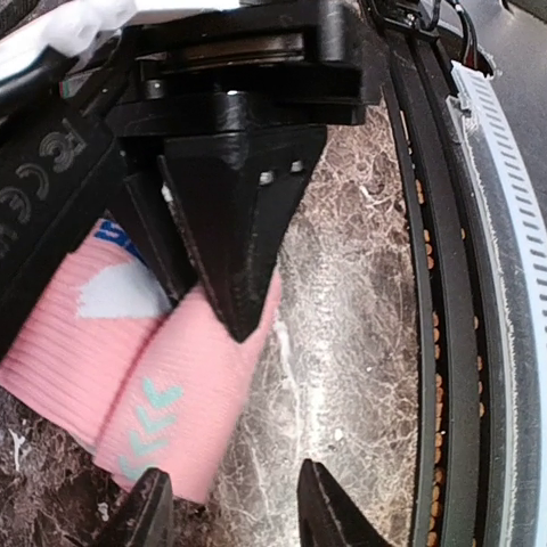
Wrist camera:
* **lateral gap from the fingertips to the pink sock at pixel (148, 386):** 1.1 in to the left
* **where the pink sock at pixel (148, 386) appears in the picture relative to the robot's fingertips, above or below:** above
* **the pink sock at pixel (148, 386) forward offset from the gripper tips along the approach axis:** 1.3 in
